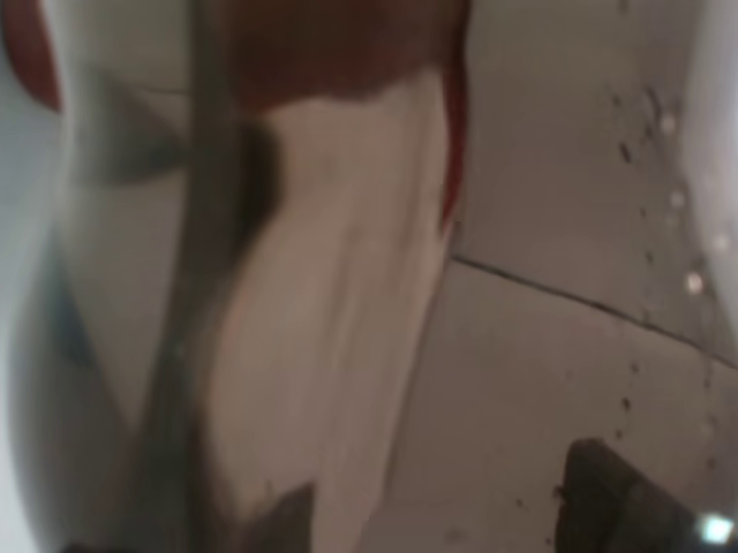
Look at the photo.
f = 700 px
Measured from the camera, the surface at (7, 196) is 25.1 centimetres away.
